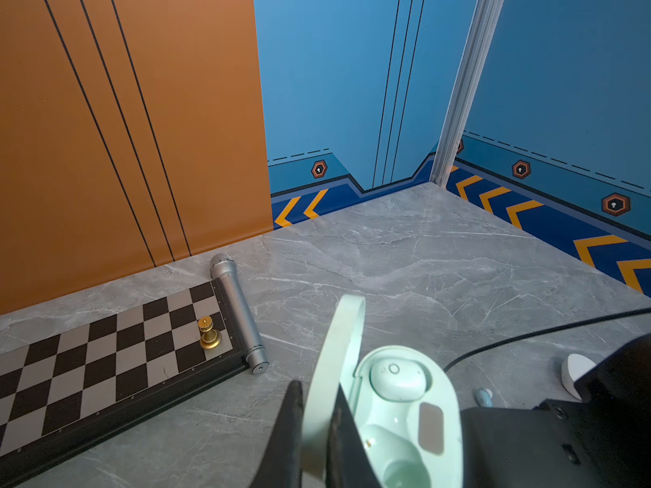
(1) Depth reading at the open mint charging case at (403,423), in centimeters?
Solution: 9.8 cm
(2) Tell me the distance from the camera to the point at (597,350). In centimeters, please.
Solution: 45.5 cm
(3) Distance of the point at (560,222) from the lens, in centimeters?
Solution: 69.6 cm
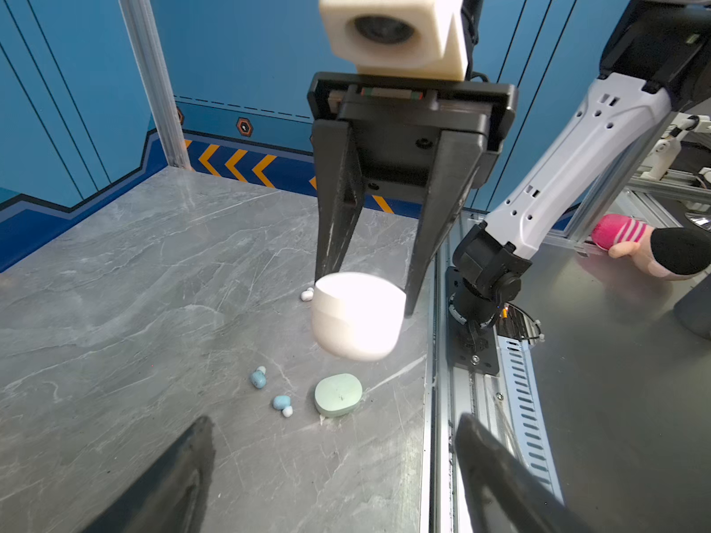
(4) Depth reading at the earbuds at (282,403), in centimeters?
Solution: 36.0 cm
(5) Tell me the distance from the camera to the point at (601,366). In centimeters, please.
Solution: 47.3 cm
(6) Distance of the point at (21,116) from the lens, in centimeters?
Solution: 46.6 cm
